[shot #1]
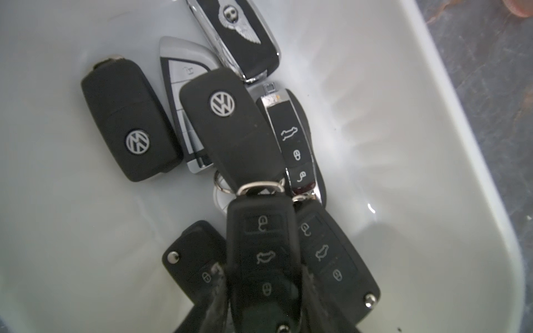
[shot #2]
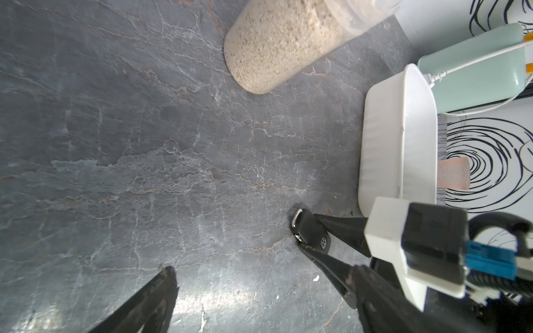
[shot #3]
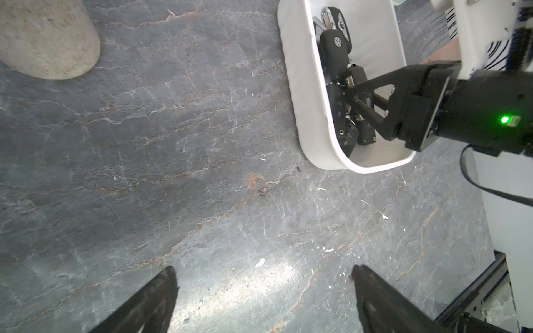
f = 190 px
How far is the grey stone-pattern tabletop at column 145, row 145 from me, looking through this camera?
6.4 inches
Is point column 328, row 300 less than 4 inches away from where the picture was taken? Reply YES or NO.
NO
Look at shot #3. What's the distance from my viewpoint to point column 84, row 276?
5.4 inches
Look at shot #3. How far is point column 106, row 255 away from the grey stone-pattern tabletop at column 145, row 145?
3.4 inches
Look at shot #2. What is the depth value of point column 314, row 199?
9.5 inches
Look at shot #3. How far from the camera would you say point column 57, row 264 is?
5.2 inches
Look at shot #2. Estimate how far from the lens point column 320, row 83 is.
10.1 inches
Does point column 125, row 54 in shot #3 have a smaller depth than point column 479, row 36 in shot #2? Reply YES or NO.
YES
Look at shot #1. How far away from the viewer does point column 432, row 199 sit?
4.0 inches
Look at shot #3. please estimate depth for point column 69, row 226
5.4 inches
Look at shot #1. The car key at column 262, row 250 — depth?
3.3 inches
